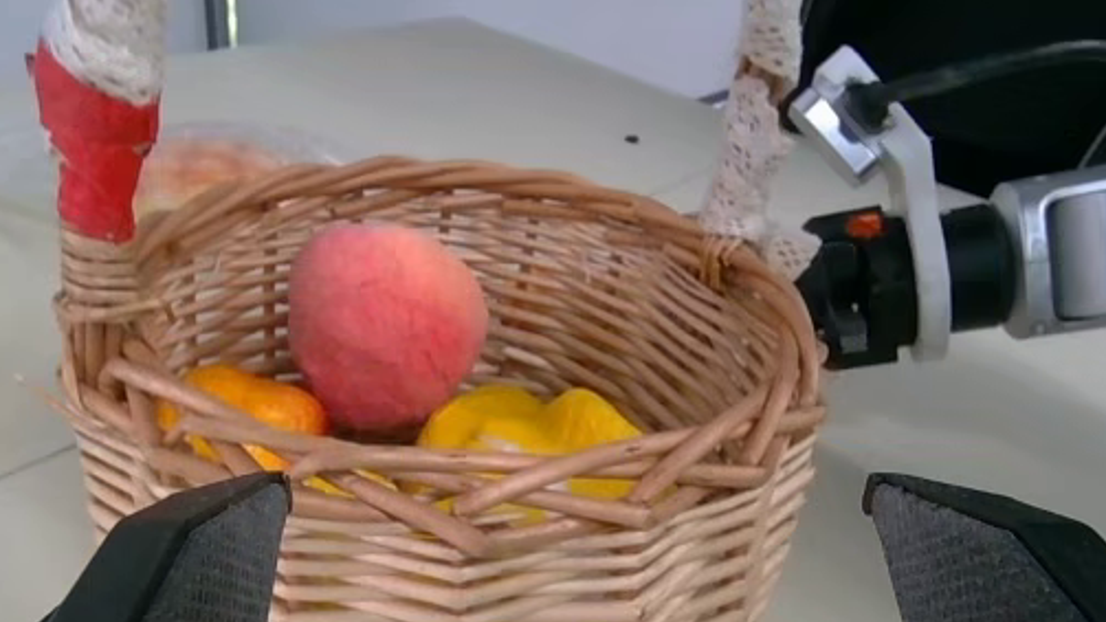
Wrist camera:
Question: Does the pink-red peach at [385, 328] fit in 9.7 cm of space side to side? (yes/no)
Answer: Yes.

